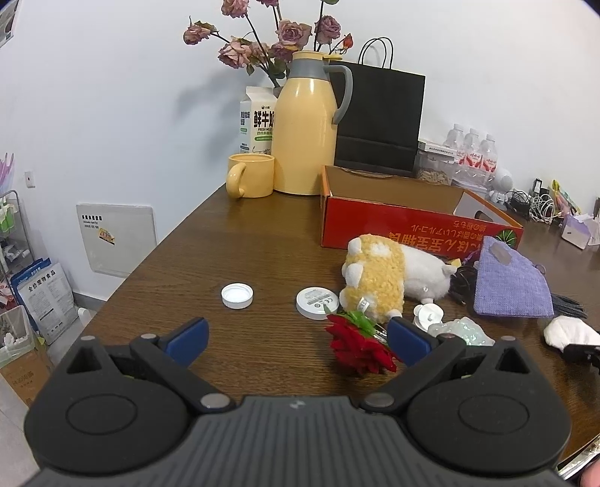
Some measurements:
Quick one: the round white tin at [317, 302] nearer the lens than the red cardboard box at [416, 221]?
yes
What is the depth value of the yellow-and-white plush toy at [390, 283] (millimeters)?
approximately 231 mm
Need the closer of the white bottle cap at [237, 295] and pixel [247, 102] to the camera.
the white bottle cap at [237, 295]
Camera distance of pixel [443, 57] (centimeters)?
approximately 60.9 cm
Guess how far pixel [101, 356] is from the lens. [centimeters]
approximately 6.9 cm
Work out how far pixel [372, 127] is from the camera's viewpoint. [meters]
approximately 0.642 m
